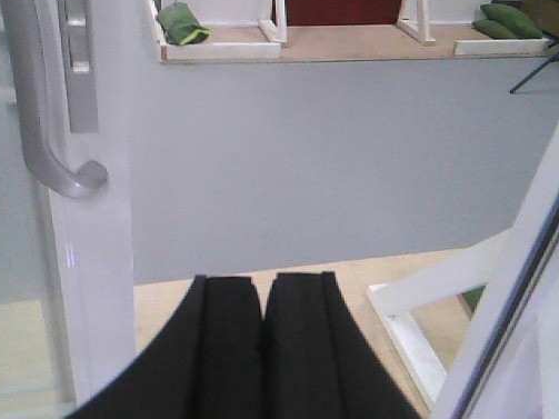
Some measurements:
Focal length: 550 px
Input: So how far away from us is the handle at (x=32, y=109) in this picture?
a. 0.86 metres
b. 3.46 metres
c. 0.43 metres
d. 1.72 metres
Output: c
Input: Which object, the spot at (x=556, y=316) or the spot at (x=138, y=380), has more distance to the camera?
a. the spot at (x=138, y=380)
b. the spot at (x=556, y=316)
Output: b
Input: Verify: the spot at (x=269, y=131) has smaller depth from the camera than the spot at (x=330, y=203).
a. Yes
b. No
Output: b
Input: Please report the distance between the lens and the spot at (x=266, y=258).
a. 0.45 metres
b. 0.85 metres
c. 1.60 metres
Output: c
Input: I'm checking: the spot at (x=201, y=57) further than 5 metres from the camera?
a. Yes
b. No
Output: b
